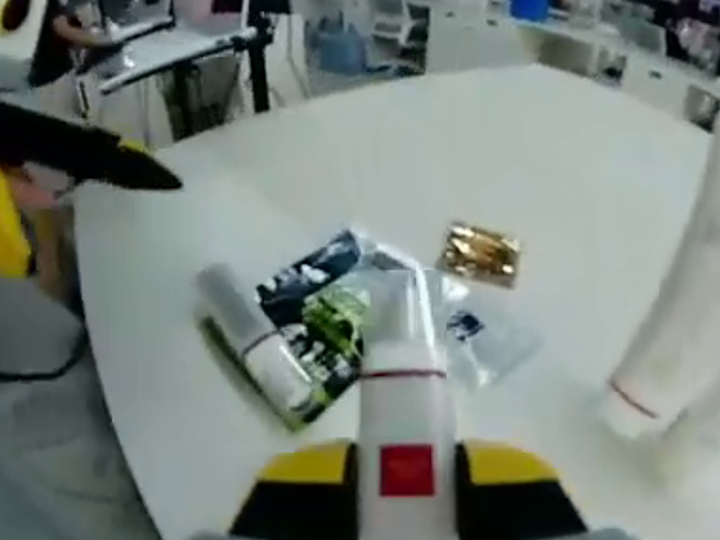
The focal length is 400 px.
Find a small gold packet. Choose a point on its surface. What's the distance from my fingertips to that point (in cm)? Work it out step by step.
Where the fingertips would meet: at (444, 429), depth ≈ 12.8 cm
Small gold packet: at (485, 255), depth ≈ 33.3 cm
Ahead = object depth - fingertip depth = 33.3 - 12.8 = 20.5 cm
Right of the fingertips ≈ 5.1 cm
Down from the fingertips ≈ -6.5 cm
Straight-line distance = √(ahead² + right² + down²) = √(20.5² + 5.1² + (-6.5)²) = 22.1 cm
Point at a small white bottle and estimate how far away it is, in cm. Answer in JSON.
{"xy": [232, 307], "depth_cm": 23.1}
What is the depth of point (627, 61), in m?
1.82
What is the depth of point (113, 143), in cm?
16.9
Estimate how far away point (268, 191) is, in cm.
39.5
